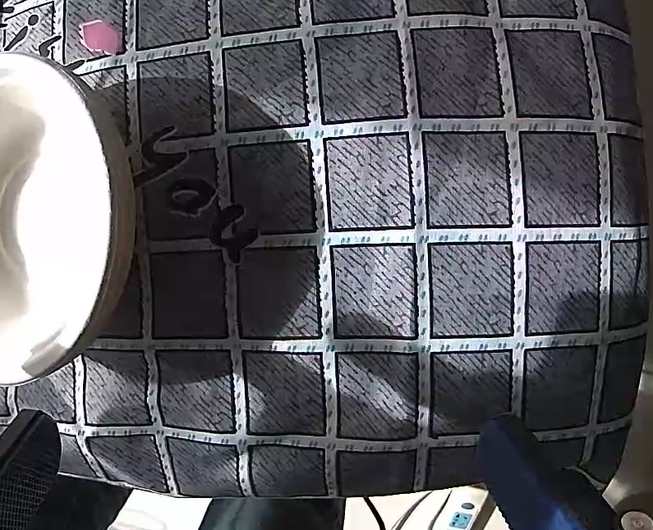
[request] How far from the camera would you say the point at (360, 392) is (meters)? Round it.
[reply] 0.21m
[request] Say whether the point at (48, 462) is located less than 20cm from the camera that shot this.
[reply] Yes
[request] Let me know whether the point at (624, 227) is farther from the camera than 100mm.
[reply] Yes
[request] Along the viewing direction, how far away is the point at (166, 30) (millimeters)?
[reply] 200mm
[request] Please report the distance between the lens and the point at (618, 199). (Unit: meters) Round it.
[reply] 0.19m
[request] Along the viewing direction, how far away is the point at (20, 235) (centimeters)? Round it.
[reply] 21cm
